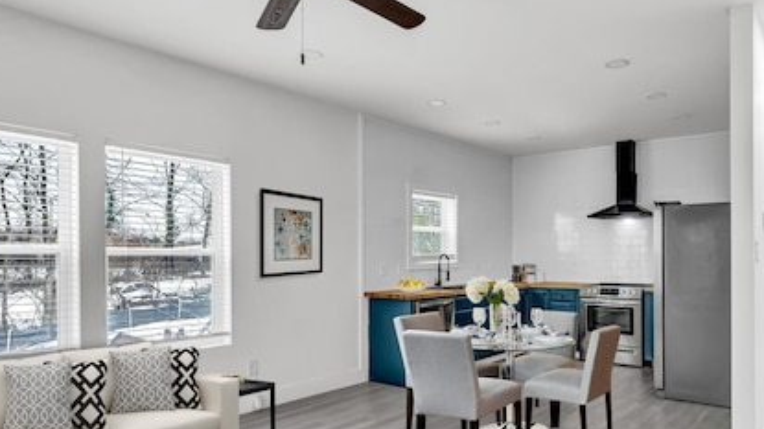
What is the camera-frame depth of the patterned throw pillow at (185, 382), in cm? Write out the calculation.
Edges: (184, 347), (186, 409)
Physical span across the line of sight: about 37.5 cm
Apparent span = sqrt((186 - 184)^2 + (409 - 347)^2) = 62 px
Focal length: about 600 px
Depth = focal length * physical span / apparent span = 600 * 37.5 / 62 = 362.9 cm
